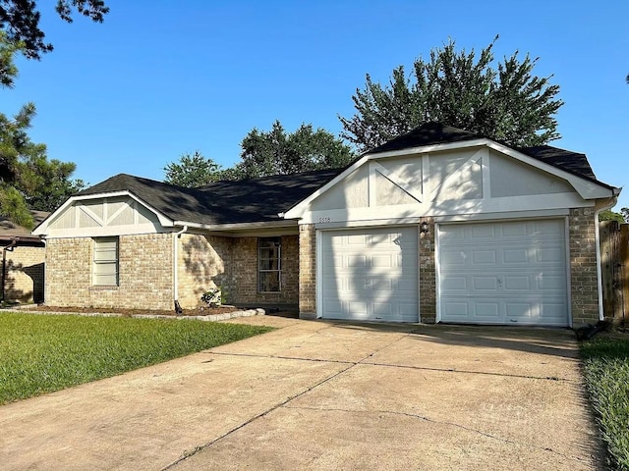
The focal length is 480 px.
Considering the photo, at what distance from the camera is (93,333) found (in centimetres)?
1004

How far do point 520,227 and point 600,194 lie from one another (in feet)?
5.50

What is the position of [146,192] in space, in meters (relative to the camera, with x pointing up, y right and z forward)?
(1.37, -5.36, 15.23)

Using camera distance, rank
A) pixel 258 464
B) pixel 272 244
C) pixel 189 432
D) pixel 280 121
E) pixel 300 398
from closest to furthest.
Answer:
1. pixel 258 464
2. pixel 189 432
3. pixel 300 398
4. pixel 272 244
5. pixel 280 121

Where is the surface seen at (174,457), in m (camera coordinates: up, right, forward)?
(-1.70, -1.07, 3.64)

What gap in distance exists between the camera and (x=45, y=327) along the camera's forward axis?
11.1 metres

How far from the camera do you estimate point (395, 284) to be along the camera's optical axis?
1171 centimetres

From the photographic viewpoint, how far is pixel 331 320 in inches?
483

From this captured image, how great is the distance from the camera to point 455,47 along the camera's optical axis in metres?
33.1

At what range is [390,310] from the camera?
1175 cm

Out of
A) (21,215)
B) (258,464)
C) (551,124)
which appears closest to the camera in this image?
(258,464)

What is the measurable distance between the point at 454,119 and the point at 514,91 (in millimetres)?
4164

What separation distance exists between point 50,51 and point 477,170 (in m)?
11.6

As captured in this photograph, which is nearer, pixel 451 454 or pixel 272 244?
pixel 451 454

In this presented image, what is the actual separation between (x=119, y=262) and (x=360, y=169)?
8.34m

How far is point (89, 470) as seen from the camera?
11.3 feet

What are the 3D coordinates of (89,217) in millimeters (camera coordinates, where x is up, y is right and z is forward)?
(604, -7461, 15805)

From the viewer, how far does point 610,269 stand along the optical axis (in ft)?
33.2

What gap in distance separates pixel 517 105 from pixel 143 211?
26445 mm

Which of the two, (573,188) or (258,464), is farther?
(573,188)

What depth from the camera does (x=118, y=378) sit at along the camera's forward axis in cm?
628

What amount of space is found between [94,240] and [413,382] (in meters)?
13.2

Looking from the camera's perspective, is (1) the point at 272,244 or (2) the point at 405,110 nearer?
(1) the point at 272,244
